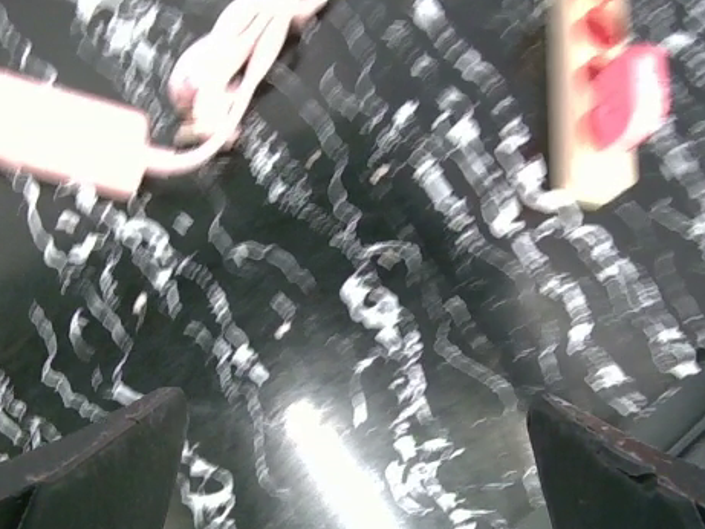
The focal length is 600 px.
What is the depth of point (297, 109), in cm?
42.7
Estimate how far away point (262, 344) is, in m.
0.384
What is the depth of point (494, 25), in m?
0.488
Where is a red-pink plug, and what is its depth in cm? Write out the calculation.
Pixel: (630, 89)
Edge pixels: (630, 46), (630, 149)
Apparent span = 149 - 46 = 103 px
Actual span ≈ 7.0 cm
Distance = focal length · actual span / apparent span = 600 · 7.0 / 103 = 40.8 cm
